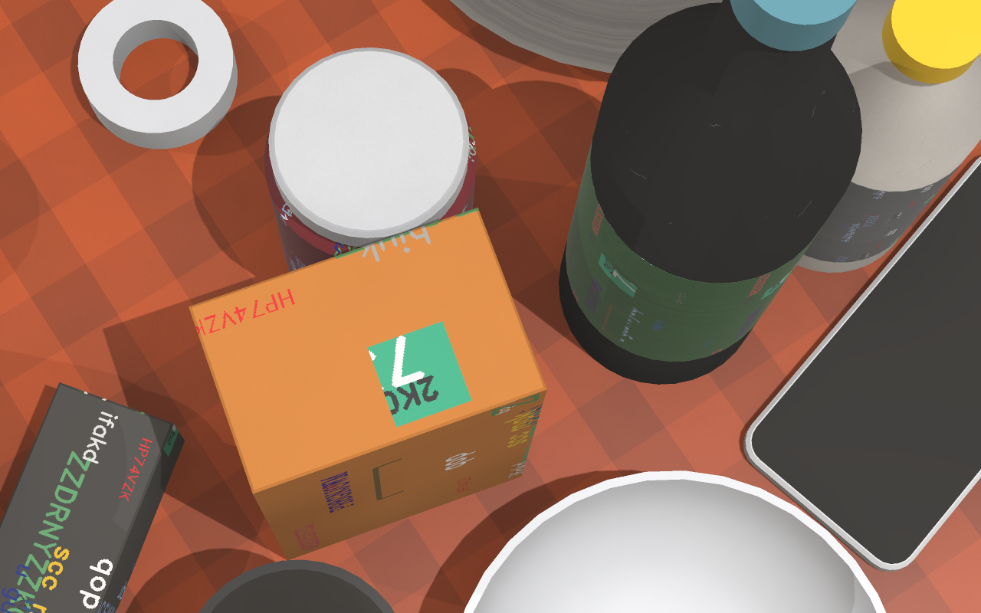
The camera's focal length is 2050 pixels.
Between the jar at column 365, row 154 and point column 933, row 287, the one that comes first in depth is the jar at column 365, row 154.
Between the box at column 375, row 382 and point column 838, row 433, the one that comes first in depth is the box at column 375, row 382.
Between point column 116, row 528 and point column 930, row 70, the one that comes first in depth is point column 930, row 70.
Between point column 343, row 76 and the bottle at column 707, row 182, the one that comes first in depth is the bottle at column 707, row 182.
